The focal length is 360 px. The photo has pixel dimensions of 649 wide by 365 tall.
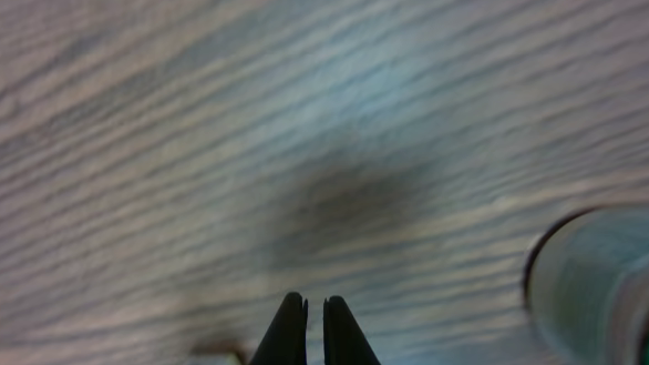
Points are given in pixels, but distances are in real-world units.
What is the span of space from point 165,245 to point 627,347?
6.38 inches

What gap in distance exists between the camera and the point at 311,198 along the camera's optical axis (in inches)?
5.94

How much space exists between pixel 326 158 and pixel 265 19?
0.208 feet

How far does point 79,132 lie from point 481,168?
0.569 ft

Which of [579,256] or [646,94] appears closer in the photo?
[579,256]

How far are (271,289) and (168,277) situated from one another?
4.6cm

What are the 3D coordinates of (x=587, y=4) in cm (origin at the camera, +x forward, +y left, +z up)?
(13.9, -10.3, 7.0)

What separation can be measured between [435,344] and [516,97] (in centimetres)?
10.6

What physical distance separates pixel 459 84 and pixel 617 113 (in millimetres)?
63

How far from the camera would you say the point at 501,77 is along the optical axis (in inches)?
5.62

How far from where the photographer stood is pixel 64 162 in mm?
159

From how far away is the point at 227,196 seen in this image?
15.4 centimetres

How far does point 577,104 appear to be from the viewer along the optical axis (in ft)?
0.46

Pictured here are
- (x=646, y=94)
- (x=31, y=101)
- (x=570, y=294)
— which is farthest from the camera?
(x=31, y=101)

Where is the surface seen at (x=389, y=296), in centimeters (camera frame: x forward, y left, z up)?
(15.0, -2.7, -4.8)

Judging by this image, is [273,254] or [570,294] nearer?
[570,294]

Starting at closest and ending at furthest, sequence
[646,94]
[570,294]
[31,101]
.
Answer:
[570,294]
[646,94]
[31,101]

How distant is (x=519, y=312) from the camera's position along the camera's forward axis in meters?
0.15

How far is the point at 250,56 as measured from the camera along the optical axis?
5.93 inches

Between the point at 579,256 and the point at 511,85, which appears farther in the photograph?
the point at 511,85

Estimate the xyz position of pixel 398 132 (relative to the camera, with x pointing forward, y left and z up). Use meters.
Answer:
(0.147, -0.030, 0.020)

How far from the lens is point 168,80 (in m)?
0.15

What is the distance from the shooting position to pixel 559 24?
14.0cm
